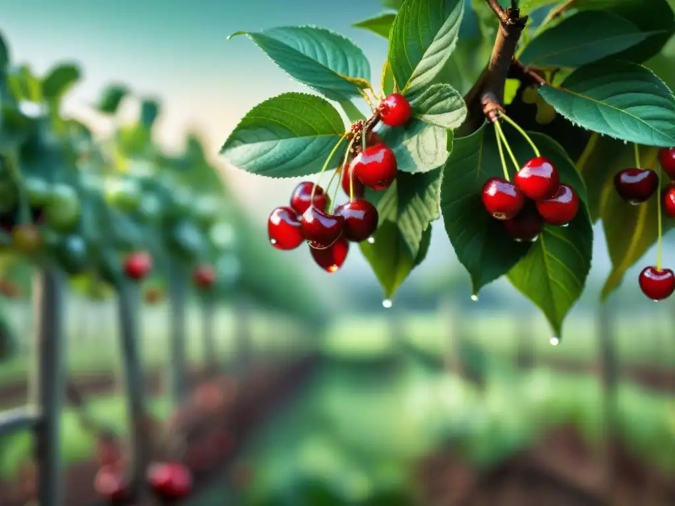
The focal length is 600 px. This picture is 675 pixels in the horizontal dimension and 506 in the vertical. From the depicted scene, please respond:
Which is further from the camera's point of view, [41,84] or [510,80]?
[41,84]

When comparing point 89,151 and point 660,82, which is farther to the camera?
point 89,151

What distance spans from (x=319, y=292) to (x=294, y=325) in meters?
1.40

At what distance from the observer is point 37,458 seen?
5.57 ft

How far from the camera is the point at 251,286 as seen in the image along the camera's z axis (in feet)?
24.5

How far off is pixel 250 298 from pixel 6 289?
5437 millimetres

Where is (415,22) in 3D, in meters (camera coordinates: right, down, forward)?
(0.06, -0.16, 0.42)

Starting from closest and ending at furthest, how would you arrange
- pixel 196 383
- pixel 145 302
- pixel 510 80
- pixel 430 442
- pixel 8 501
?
pixel 510 80 < pixel 145 302 < pixel 8 501 < pixel 430 442 < pixel 196 383

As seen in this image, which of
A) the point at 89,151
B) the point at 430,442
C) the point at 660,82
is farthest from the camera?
the point at 430,442

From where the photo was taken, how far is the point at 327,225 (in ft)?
1.43

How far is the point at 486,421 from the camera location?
5.75 m

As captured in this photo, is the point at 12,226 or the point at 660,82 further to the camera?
the point at 12,226

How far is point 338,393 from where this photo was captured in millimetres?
11148

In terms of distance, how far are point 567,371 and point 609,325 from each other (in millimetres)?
4667

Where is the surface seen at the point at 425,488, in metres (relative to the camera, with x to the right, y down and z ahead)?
(0.77, 2.05, 5.23)

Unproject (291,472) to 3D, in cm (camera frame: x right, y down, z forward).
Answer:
(-35, 170, 465)

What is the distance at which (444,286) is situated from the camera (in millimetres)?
8258

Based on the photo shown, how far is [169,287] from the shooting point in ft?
11.7

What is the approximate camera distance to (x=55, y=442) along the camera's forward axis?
1706mm

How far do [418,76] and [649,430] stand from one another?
5605 mm

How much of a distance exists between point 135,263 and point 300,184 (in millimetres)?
1864

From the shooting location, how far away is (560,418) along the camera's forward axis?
232 inches

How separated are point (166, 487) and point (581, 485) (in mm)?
3633
